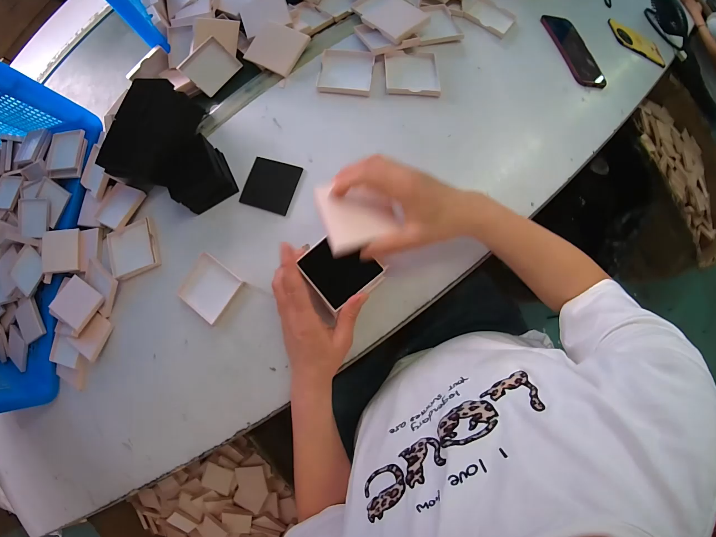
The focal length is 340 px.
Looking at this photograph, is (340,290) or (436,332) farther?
(436,332)

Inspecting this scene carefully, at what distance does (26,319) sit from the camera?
404mm

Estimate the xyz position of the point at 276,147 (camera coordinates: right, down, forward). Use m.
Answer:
(-0.111, -0.175, 0.461)

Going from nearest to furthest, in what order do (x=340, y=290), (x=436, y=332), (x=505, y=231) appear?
(x=505, y=231) → (x=340, y=290) → (x=436, y=332)

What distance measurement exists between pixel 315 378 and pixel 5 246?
0.633 metres

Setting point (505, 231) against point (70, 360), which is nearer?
point (505, 231)

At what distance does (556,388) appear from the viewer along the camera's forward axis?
0.239 metres

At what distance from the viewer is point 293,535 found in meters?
0.333

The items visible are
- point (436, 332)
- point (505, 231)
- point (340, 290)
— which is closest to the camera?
point (505, 231)

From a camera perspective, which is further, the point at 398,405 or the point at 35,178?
the point at 35,178

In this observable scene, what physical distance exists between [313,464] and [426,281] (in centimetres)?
27.9

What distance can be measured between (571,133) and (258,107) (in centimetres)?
50.3

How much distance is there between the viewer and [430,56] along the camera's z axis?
1.521 feet

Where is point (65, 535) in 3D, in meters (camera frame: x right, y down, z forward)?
(-1.679, 1.634, 0.991)

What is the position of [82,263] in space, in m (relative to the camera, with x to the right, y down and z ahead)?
(-0.459, -0.017, 0.442)

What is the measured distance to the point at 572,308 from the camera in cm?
34.1

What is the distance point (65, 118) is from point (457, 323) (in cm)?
79.4

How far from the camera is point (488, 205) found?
350 millimetres

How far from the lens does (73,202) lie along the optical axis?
1.470 feet

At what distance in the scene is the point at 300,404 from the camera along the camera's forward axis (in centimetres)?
38.8

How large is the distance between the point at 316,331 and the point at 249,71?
0.431 meters

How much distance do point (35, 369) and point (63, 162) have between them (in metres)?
0.407

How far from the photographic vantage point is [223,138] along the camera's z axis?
0.466m
